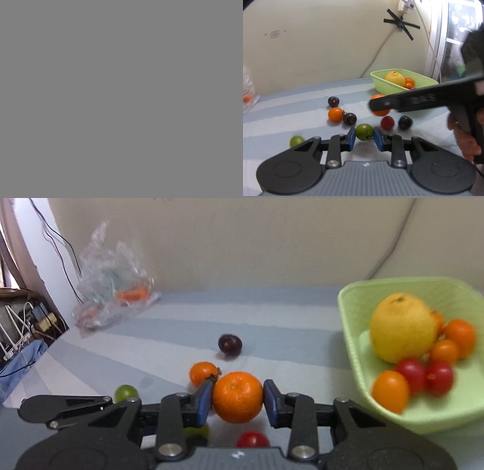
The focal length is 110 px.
How much distance separates the camera from the dark plum located at (349, 118)? Measure in millimetres. Reply in plain English.
Answer: It's roughly 200 millimetres from the lens.
How much distance separates the camera from pixel (320, 36)? Measure in millimetres. Reply in plain English.
Answer: It's roughly 307 millimetres from the lens.
How much distance separates the camera from the small orange tomato located at (335, 114)? Measure in millimetres. Reply in plain English.
Answer: It's roughly 204 millimetres from the lens.
How much distance separates the camera from the dull green tomato located at (364, 131)? Measure in millimetres. Reply in plain English.
Answer: It's roughly 138 millimetres from the lens.
How much distance separates the camera from the black plum located at (405, 122)? Measure in millimetres. Reply in plain English.
Answer: It's roughly 194 millimetres from the lens.
How much distance separates the camera from pixel (364, 87)? Measure in millimetres. Reply in plain English.
Answer: It's roughly 363 millimetres from the lens.
the depth at the lime-green fruit located at (296, 140)? Measure in millimetres. Reply in plain English.
Answer: The depth is 136 millimetres.
